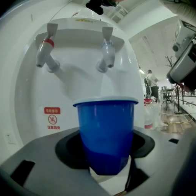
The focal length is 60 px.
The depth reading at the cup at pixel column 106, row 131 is 58 mm.
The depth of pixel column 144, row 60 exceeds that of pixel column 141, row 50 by 834 mm.
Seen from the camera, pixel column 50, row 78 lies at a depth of 135 mm.
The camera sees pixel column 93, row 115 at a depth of 62 mm.
